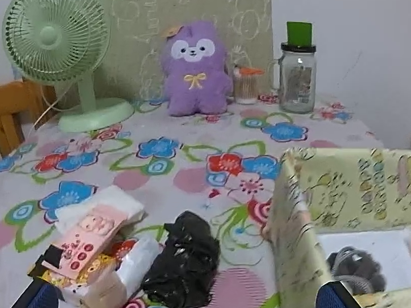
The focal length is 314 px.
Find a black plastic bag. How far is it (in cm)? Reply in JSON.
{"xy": [184, 261], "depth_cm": 24.5}
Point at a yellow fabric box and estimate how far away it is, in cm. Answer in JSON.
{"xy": [407, 197], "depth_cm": 24.6}
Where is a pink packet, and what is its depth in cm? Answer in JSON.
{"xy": [88, 238], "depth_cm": 27.5}
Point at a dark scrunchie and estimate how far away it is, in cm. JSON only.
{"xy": [356, 263], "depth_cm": 20.8}
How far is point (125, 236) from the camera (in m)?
0.326
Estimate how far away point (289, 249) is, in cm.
19.3
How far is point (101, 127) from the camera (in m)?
0.610
